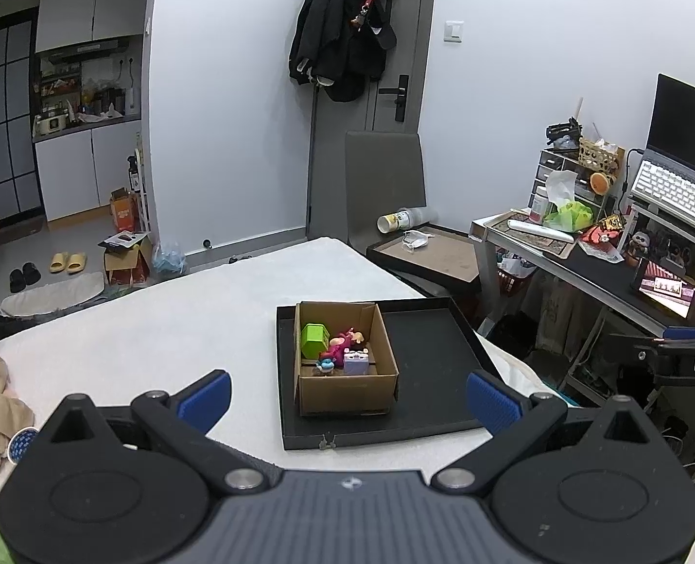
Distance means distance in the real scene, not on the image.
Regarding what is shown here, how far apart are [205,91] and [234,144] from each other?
0.335 meters

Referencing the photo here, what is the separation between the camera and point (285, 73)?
1.687 metres

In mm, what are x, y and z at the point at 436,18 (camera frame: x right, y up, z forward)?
(346, 1042, 1126)

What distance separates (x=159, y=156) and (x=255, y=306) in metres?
1.168

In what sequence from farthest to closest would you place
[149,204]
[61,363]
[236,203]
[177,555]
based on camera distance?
[236,203]
[149,204]
[61,363]
[177,555]

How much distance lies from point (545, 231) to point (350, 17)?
4.171 feet

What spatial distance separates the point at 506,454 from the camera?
0.064 m

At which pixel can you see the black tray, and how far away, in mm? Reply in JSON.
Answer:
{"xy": [431, 351], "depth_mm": 732}

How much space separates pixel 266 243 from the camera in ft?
6.953

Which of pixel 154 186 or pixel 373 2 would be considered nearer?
pixel 373 2

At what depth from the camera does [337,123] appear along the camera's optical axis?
1.785 m

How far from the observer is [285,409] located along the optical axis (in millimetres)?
578

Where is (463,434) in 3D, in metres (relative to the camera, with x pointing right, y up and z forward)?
(0.196, -0.257, 0.553)

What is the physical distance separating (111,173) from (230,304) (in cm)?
231.0

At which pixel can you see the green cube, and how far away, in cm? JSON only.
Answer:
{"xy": [314, 340], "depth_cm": 64.8}

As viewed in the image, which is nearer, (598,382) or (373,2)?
(598,382)

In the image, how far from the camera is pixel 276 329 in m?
0.721

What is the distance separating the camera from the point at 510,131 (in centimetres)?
106.8

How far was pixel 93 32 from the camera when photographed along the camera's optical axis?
172.2cm

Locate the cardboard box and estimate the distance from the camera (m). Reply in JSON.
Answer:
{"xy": [345, 385], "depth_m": 0.527}
